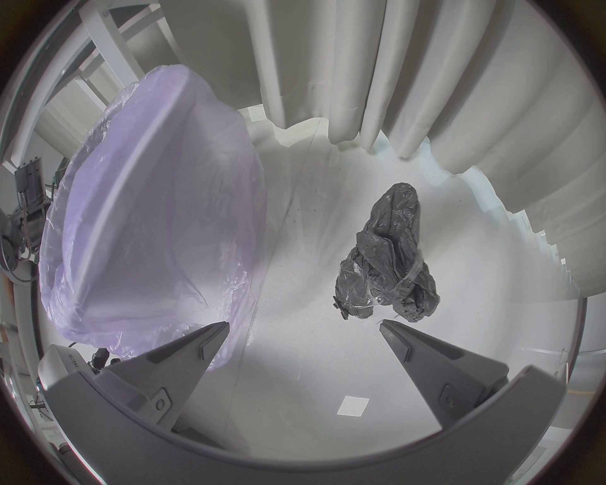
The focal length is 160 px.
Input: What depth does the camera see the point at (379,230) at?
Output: Somewhere near 12.4 cm.
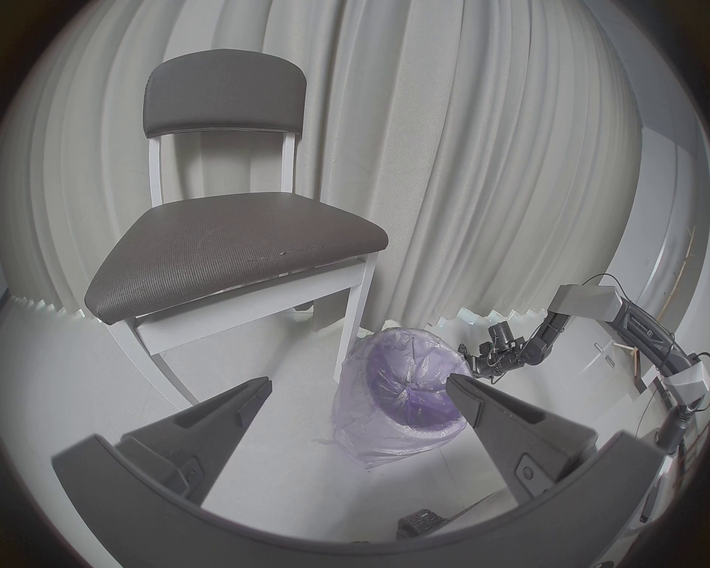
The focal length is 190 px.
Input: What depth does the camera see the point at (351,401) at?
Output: Somewhere near 27.4 cm.
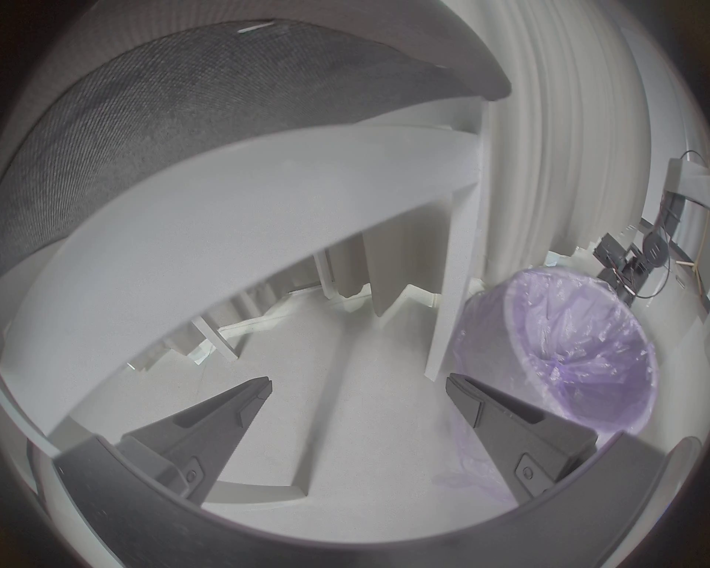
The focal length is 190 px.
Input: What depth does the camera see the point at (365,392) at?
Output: Somewhere near 35.0 cm.
